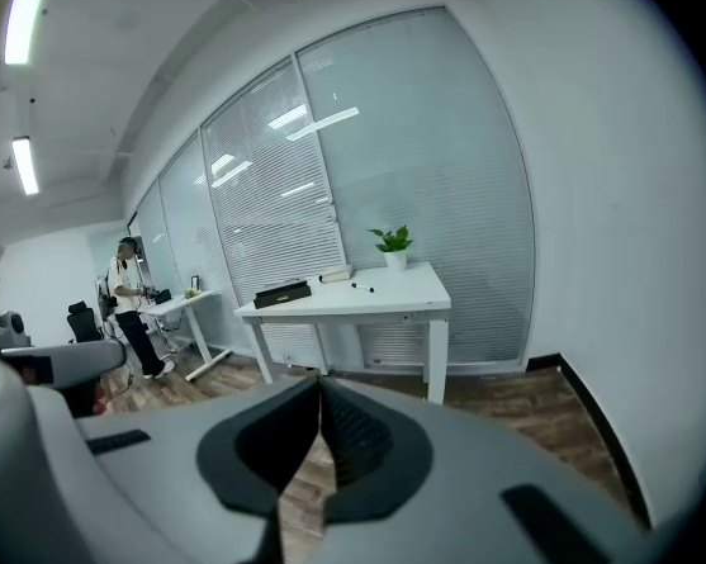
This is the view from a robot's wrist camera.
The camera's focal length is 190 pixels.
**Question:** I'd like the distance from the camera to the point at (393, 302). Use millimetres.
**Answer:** About 543 millimetres

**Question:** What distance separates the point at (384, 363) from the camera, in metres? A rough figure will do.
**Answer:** About 1.27 metres

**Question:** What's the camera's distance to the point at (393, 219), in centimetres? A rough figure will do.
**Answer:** About 104 centimetres

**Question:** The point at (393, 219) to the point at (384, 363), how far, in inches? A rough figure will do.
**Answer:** About 37 inches

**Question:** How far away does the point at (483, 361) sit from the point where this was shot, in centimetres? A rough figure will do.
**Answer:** About 110 centimetres

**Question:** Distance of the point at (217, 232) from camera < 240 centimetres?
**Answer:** Yes

